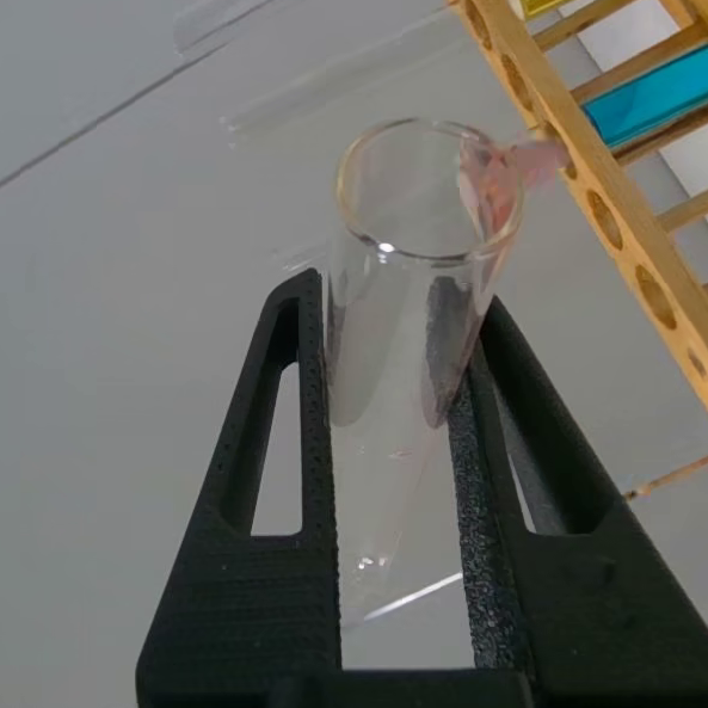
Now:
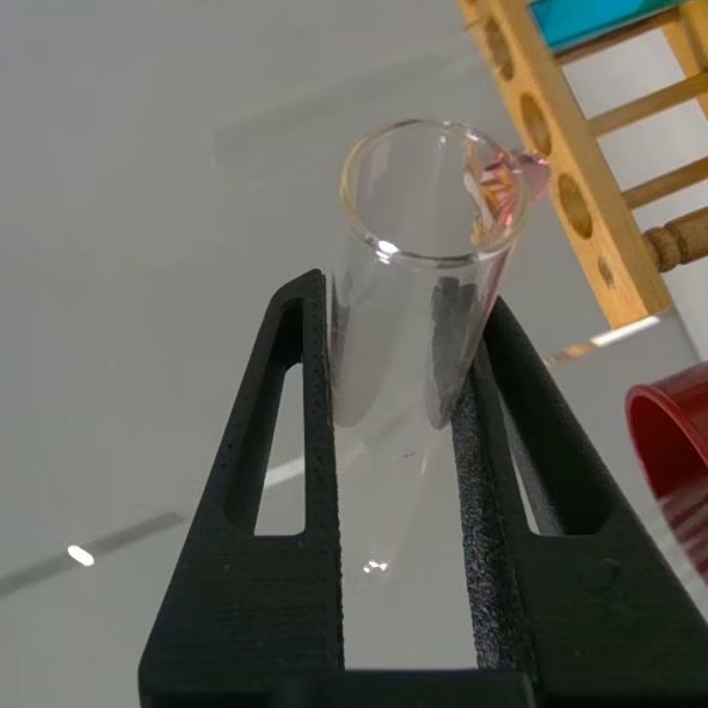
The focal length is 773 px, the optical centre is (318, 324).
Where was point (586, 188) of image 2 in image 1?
[659, 275]
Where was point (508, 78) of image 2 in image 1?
[573, 177]
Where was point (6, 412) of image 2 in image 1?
[137, 541]
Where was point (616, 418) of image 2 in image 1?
out of view
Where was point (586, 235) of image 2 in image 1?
[672, 326]
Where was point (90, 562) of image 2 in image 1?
hidden
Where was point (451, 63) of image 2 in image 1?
[548, 169]
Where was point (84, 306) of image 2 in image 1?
[206, 434]
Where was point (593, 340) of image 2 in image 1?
out of view
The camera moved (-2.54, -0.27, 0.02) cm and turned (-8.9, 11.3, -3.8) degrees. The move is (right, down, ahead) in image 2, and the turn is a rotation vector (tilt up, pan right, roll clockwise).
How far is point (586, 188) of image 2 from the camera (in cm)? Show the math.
In image 1: (659, 275)
Lens distortion: small
With the camera's turn undone = (659, 275) rotated by (8.9, -11.3, 3.8) degrees = (500, 176)
Parallax in x = 500 - 586 = -86 px
Pixels from centre = 500 - 318 = 182 px
Depth = (focal length * move right - pixels from centre * move ahead) / parallax = (773 * (-2.54) - 182 * 0.02) / (-86) = (-1963.42 - 3.64) / (-86) = -1967.06 / (-86) = 22.9 cm
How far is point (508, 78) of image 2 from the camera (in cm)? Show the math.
In image 1: (573, 177)
Lens distortion: small
With the camera's turn undone = (573, 177) rotated by (8.9, -11.3, 3.8) degrees = (432, 70)
Parallax in x = 432 - 508 = -76 px
Pixels from centre = 432 - 318 = 114 px
Depth = (focal length * move right - pixels from centre * move ahead) / parallax = (773 * (-2.54) - 114 * 0.02) / (-76) = (-1963.42 - 2.28) / (-76) = -1965.7 / (-76) = 25.9 cm
